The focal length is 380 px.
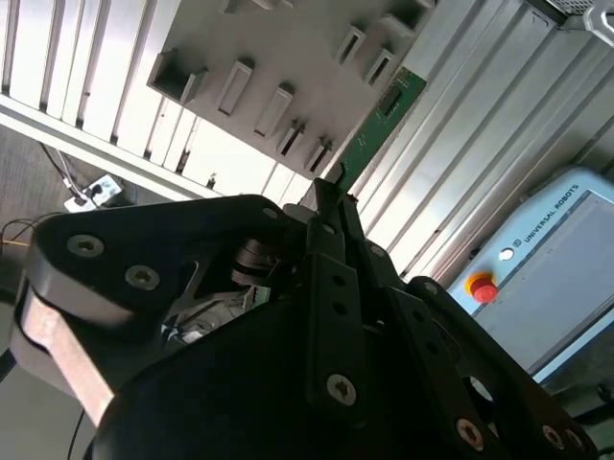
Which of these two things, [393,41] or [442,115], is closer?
[393,41]

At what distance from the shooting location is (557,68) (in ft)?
1.246

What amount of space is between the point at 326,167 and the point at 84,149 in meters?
0.281

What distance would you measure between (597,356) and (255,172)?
2.047 meters

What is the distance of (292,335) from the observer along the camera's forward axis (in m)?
0.081

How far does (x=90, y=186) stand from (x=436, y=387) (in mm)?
1508

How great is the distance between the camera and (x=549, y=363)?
54.6 centimetres

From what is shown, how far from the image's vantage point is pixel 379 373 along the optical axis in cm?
8.4

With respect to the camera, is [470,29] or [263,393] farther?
[470,29]

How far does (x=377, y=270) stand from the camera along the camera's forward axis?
0.120 meters

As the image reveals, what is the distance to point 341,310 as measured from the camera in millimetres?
87

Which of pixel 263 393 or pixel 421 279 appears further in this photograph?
pixel 421 279

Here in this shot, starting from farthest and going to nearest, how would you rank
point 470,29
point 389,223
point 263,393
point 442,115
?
point 389,223, point 442,115, point 470,29, point 263,393

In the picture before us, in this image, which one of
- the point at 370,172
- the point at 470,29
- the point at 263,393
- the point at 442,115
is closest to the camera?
the point at 263,393

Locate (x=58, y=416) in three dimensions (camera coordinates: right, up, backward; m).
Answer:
(-0.951, -0.729, -1.444)

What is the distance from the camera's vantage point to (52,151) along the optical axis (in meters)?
1.302

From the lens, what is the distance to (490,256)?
44.9cm

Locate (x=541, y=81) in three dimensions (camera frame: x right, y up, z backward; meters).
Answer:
(0.243, 0.149, -0.387)

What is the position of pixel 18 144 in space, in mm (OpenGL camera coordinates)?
(-993, 287, -1300)

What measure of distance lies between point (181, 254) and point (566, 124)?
0.462m

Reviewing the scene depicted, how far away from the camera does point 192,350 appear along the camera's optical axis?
0.223 feet

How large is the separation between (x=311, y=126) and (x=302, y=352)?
0.361 m
